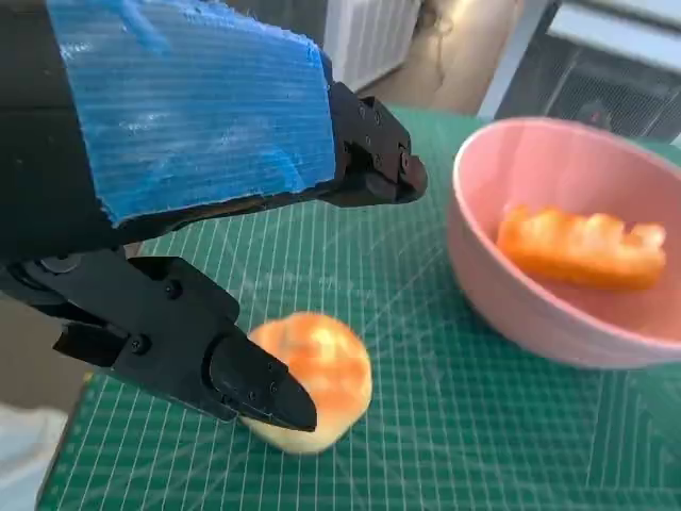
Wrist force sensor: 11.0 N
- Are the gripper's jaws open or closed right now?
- They're open
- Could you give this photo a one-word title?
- Reaching
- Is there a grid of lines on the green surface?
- Yes, the green surface is marked with a grid of pale lines.
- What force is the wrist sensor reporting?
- 11.0 N
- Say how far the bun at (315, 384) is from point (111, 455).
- roughly 11.7 cm
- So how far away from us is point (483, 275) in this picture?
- roughly 23.4 cm
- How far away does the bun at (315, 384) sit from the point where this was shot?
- roughly 20.4 cm
